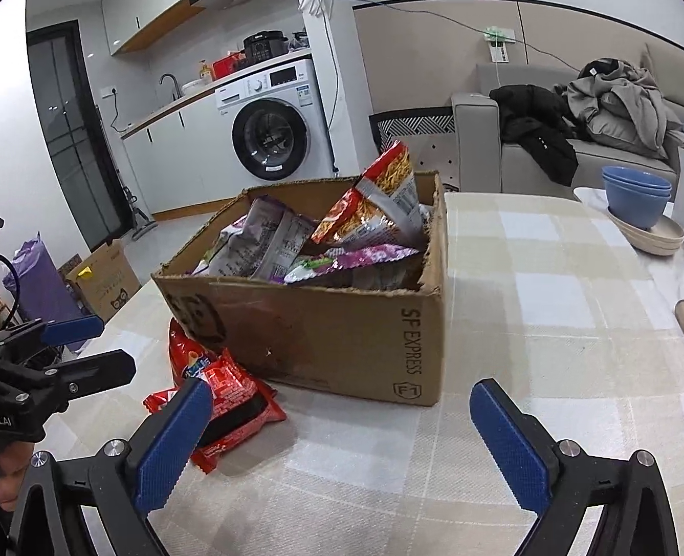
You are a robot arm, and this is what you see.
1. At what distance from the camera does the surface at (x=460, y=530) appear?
5.0 in
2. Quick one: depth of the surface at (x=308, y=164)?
76.4 in
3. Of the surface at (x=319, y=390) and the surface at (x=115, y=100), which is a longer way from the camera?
The surface at (x=115, y=100)
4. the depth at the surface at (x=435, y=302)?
6.1 in
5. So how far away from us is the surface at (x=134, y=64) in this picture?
76.0 in
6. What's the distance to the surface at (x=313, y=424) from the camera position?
8.5 in
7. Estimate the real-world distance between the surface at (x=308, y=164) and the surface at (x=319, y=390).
74.9 in
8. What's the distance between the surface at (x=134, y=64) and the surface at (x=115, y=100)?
16.7 in
